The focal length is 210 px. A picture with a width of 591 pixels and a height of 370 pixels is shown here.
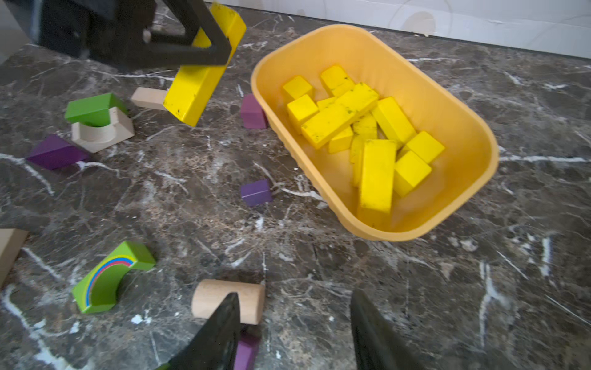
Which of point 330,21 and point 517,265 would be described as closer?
point 517,265

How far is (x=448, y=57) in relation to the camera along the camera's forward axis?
1.068 feet

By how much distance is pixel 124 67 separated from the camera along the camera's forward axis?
108mm

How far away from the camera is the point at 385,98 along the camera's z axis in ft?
0.854

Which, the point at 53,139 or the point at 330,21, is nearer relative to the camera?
the point at 53,139

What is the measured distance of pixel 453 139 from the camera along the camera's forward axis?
8.64 inches

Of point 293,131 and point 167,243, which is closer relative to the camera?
point 167,243

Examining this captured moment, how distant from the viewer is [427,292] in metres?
0.201

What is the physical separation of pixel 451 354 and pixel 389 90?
0.867ft

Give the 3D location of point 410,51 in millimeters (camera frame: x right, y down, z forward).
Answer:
(189, -197, 335)

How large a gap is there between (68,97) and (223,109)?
26.8cm

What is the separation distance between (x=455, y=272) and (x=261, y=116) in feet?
0.881

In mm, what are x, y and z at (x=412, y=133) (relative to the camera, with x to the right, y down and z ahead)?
(143, -55, 249)

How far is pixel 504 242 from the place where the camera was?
0.214 meters

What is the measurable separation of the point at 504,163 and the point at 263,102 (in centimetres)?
29.4

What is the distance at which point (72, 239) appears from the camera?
0.800 ft

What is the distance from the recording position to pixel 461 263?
0.686 feet
